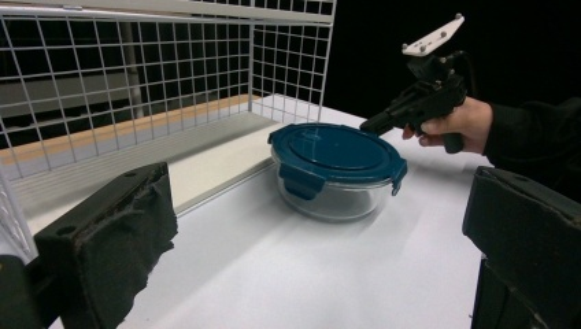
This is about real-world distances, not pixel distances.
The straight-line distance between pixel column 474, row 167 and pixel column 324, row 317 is 40.0 cm.
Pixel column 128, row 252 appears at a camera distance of 6.9 cm.
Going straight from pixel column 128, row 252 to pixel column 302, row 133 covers 31.6 cm.
